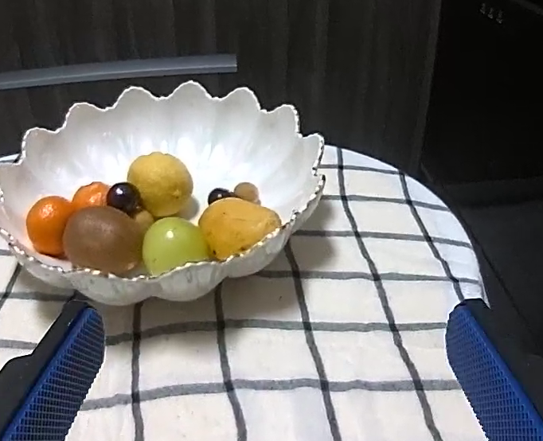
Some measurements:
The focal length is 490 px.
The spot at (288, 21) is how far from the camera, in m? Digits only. 0.896
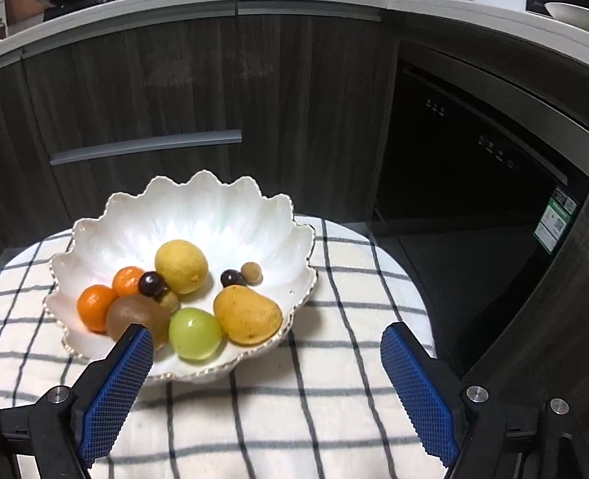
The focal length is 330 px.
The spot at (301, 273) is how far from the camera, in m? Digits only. 0.320
